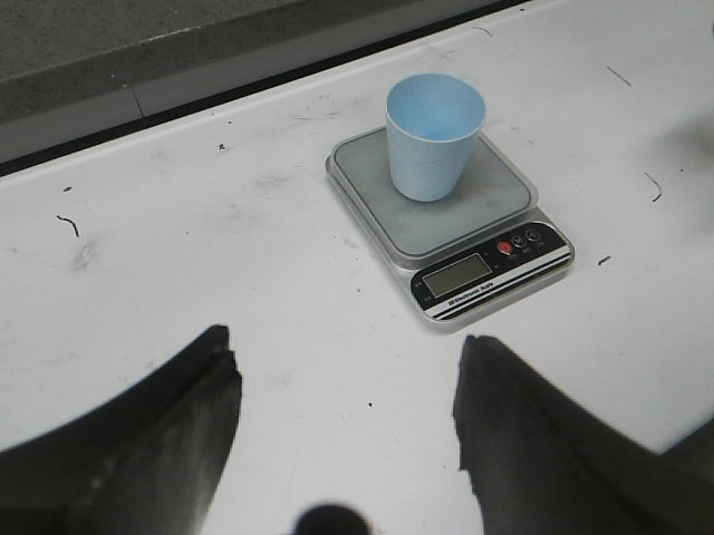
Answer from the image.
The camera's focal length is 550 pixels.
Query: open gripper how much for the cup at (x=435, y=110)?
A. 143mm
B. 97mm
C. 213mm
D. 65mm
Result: D.
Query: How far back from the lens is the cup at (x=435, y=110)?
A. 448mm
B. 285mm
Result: A.
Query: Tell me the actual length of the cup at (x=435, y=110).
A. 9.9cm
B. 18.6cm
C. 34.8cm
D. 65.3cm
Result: A.
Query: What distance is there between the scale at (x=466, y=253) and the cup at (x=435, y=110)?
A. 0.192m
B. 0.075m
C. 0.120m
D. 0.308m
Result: C.
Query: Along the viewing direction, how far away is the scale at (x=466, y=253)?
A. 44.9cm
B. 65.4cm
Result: A.
